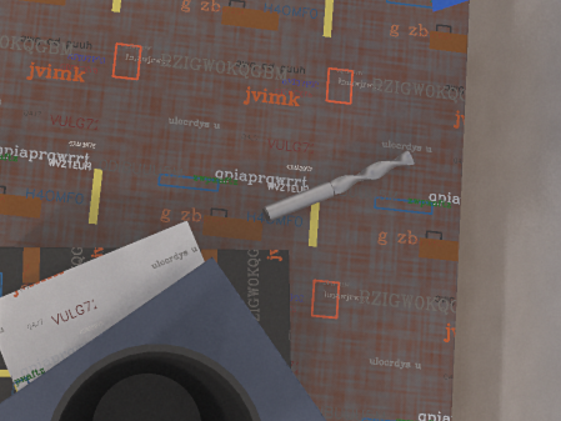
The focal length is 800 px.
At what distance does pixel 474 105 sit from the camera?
30.50 inches

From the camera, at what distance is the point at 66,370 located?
390 millimetres

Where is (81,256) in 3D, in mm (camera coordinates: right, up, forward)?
(-131, -30, 512)

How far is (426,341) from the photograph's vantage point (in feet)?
1.975

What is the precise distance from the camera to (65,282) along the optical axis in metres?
0.491

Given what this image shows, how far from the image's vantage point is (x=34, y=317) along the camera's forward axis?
0.483 m

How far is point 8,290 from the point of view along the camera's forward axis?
0.499 metres

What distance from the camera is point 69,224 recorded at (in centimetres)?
56.1

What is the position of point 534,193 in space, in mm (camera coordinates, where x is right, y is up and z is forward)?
(194, 13, 648)

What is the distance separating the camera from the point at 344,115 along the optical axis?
61.6 cm

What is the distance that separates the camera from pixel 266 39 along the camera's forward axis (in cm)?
61.3
